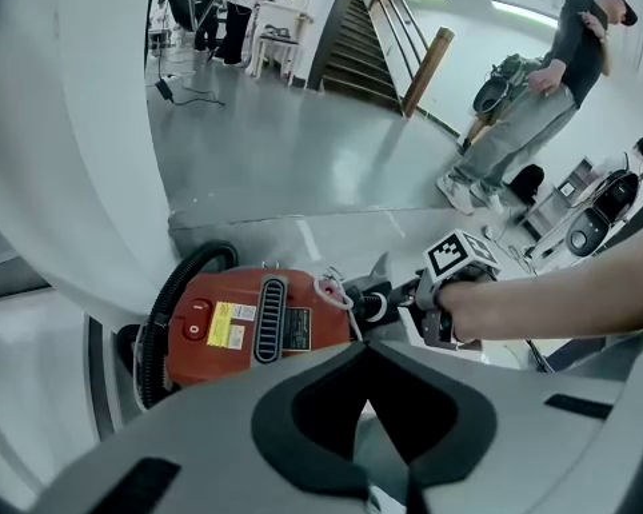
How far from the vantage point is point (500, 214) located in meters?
1.073

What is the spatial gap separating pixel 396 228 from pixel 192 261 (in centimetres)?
61.8

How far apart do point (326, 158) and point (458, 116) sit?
10.683 feet

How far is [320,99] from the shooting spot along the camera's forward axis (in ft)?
4.834

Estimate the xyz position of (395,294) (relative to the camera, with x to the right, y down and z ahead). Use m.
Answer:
(0.132, 0.069, 0.346)

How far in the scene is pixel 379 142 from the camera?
46.08 inches

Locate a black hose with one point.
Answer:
[171, 295]

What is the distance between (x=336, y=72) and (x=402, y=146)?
1.412m

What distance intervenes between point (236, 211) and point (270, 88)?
1.457 m

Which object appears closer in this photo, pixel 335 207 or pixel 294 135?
pixel 335 207

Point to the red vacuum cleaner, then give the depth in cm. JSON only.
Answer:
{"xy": [244, 325], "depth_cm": 27.2}

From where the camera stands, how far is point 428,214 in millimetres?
809

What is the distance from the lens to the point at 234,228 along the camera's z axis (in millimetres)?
531

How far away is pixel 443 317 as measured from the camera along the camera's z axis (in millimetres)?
240

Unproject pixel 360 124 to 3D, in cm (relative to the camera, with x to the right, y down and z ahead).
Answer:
(25.8, -97.2, 129.9)

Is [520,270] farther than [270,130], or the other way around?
[520,270]

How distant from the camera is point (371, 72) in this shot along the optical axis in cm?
196.9

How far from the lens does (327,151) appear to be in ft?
2.922
